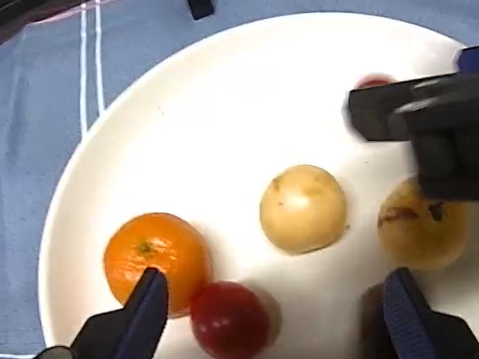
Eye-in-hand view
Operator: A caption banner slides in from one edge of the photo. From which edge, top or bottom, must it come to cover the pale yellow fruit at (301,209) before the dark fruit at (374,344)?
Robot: top
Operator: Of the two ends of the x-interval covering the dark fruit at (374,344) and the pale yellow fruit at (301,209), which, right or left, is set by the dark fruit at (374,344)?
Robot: right
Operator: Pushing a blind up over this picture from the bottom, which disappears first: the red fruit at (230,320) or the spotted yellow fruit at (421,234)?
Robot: the red fruit
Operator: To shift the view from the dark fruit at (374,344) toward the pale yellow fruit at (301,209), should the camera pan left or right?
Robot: left
